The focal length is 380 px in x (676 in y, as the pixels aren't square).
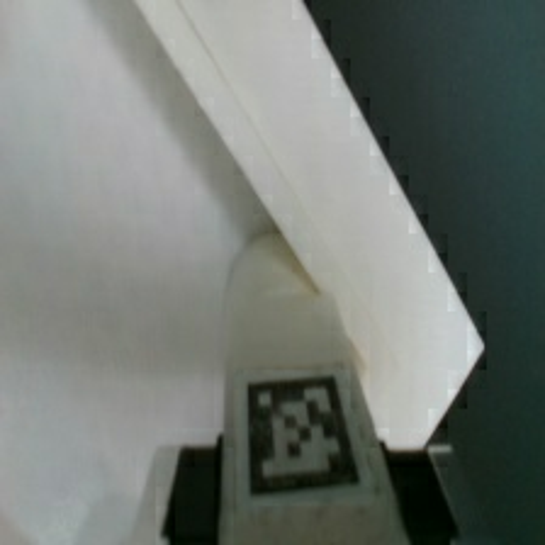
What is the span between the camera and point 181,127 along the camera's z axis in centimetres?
11.8

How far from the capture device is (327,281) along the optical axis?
0.11 meters

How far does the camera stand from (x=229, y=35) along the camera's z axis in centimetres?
9.0

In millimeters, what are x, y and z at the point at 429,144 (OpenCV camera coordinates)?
(52, -24, 131)

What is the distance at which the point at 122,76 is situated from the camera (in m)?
0.11

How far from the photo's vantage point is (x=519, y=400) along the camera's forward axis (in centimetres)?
15.9

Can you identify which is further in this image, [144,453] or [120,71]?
[144,453]

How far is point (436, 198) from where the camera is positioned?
0.14 m

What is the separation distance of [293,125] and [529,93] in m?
0.09

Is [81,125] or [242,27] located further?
[81,125]

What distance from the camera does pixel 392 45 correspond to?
0.12m

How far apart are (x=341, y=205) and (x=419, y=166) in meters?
0.05

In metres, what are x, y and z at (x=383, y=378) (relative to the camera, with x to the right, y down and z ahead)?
(0.032, 0.019, 0.115)

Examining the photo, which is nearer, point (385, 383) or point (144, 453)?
point (385, 383)

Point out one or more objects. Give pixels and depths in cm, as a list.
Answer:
- leg [293, 329]: 8.8 cm

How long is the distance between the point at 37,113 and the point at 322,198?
85 mm

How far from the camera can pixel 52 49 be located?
0.362 feet
